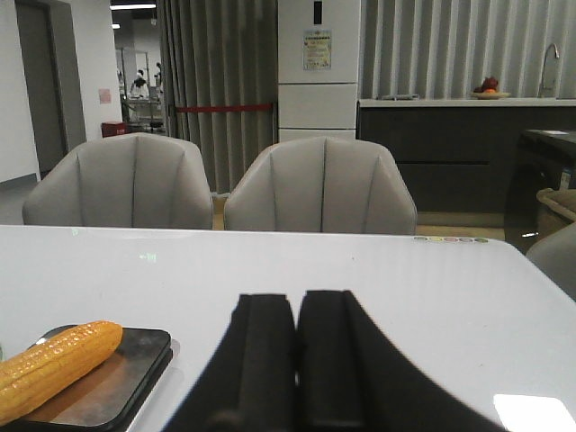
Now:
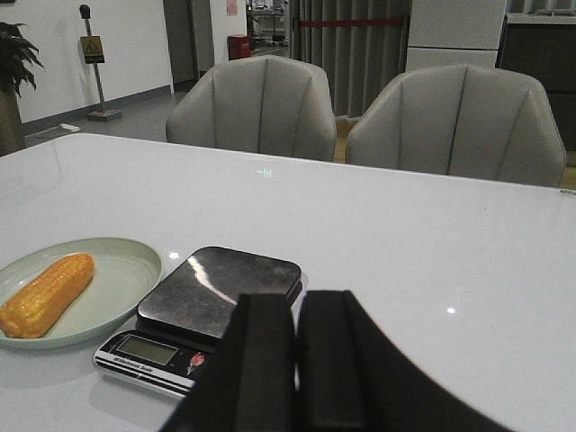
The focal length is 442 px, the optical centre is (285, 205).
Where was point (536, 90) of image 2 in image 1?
[385, 155]
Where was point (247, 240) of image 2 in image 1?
[112, 316]
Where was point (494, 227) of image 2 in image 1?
[362, 273]
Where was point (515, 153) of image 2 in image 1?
[375, 210]
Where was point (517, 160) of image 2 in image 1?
[377, 216]
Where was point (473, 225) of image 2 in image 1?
[344, 274]
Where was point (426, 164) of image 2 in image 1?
[301, 227]
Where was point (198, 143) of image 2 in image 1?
[62, 224]
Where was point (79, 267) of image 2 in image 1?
out of view
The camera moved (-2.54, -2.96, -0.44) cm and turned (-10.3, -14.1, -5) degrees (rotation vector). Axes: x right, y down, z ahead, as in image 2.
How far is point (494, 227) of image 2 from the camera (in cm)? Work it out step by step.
Match in image 1: (362, 273)
Lens distortion: small
With the camera's turn undone = (362, 273) rotated by (10.3, 14.1, 5) degrees = (477, 207)
Shift in y = 207 - 227 = -20 px
Pixels from centre = 207 - 205 = 2 px
Depth = (focal length × move down - pixels from centre × move ahead) / shift = (442 × (-2.96) - 2 × (-0.44)) / (-20) = (-1308.32 - (-0.88)) / (-20) = -1307.44 / (-20) = 65.4 cm
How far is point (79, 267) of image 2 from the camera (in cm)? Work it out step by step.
Match in image 1: out of view, so can't triangulate
Depth ≈ 51.4 cm
